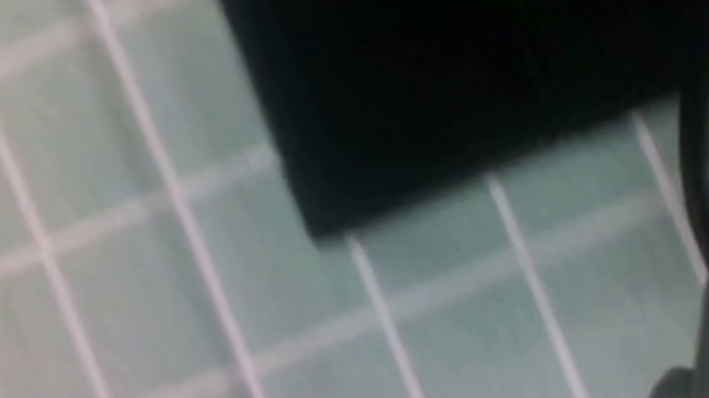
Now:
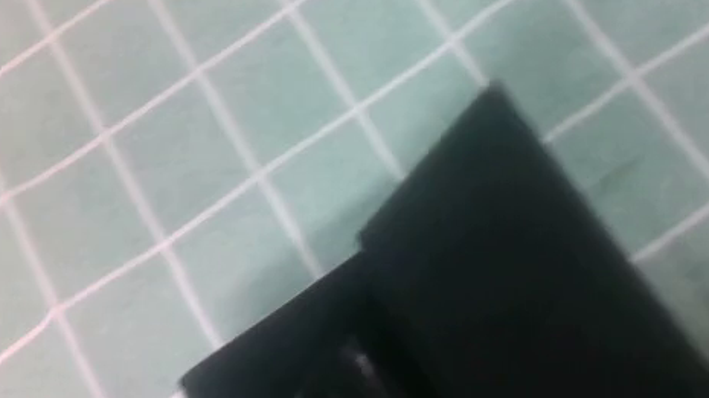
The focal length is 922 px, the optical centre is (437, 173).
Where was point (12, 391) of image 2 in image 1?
out of view
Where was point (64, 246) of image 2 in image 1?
out of view
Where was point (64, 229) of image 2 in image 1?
out of view
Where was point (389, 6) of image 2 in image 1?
out of view
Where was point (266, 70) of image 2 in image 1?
out of view
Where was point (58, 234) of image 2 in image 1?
out of view
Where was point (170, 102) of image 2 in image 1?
out of view
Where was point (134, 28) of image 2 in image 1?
out of view
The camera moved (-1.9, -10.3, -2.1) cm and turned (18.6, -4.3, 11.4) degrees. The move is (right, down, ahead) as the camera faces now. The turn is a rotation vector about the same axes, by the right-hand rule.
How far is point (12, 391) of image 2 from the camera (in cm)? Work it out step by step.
In image 1: out of view, so can't triangulate
Depth ≈ 35.2 cm
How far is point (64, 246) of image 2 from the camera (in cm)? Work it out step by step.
In image 1: out of view, so can't triangulate
Depth ≈ 36.7 cm
